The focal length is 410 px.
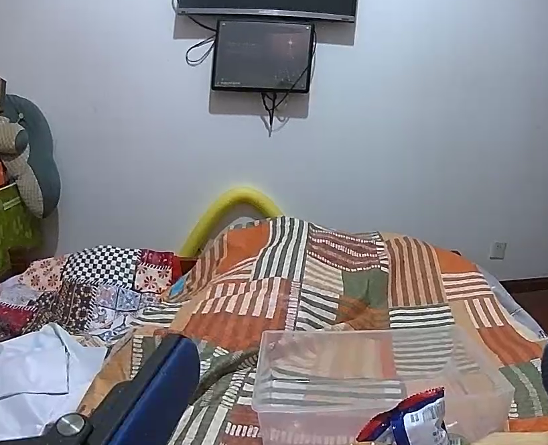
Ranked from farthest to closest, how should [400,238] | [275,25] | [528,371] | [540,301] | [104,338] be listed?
1. [540,301]
2. [275,25]
3. [400,238]
4. [104,338]
5. [528,371]

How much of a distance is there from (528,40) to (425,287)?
5.035ft

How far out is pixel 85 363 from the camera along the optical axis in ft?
2.338

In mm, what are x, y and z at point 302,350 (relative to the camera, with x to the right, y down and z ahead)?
(31, 157, 491)

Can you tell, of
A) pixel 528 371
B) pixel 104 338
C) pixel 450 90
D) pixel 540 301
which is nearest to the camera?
pixel 528 371

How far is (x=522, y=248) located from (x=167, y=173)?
5.867 ft

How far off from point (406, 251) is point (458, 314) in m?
0.247

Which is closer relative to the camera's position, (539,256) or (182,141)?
(182,141)

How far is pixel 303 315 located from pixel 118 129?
1.305 metres

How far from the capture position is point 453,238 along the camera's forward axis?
1843 millimetres

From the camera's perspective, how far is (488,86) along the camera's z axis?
1.631 metres

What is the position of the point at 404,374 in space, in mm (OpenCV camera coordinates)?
(163, 200, 492)

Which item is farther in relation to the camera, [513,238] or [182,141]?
[513,238]

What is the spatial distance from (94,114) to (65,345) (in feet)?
3.872

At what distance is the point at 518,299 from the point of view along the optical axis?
73.51 inches

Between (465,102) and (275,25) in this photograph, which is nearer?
(275,25)

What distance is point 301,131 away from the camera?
5.513 feet

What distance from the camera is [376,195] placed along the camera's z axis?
176.6cm

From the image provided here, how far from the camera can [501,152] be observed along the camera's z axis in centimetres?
172.1

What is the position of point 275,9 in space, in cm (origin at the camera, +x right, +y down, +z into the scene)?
(-3.2, -82.8, 146.6)

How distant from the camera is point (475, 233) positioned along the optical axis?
1838mm

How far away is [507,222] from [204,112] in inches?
60.52

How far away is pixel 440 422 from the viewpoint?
297mm
